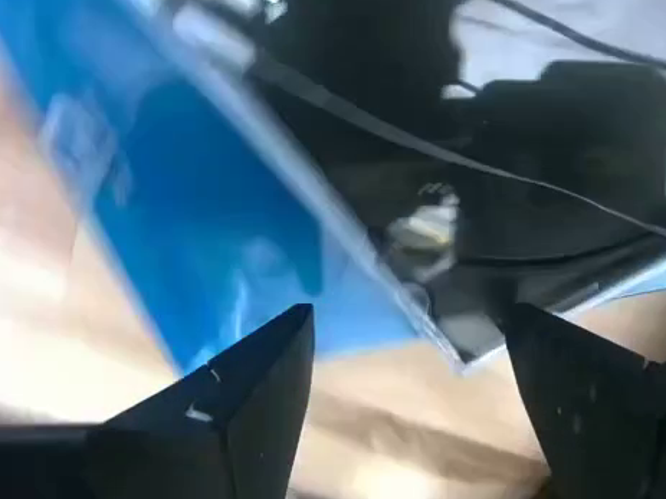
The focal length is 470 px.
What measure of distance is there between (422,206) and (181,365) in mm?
91

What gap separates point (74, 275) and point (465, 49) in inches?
4.77

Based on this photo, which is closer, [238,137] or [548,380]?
[548,380]

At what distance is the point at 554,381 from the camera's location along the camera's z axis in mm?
81

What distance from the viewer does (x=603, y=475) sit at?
0.068 m

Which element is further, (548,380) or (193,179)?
(193,179)

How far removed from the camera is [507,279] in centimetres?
12.6

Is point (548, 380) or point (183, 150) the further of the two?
point (183, 150)

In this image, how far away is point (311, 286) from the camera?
0.443ft

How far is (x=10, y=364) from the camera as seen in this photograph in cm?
15.5

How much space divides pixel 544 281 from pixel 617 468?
6.6cm

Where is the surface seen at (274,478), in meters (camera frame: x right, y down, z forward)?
(-0.010, 0.038, 0.078)

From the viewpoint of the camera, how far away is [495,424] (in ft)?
0.535

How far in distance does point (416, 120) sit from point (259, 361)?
6.8 centimetres

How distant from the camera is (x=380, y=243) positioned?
0.413 feet

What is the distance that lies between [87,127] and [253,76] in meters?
0.044

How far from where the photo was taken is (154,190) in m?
0.129

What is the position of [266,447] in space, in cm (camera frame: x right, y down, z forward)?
(-1.0, 3.1, 7.5)

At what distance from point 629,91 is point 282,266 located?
3.86 inches

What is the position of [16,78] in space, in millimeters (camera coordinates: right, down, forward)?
(-72, -39, 114)

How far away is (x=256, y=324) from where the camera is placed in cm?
14.2
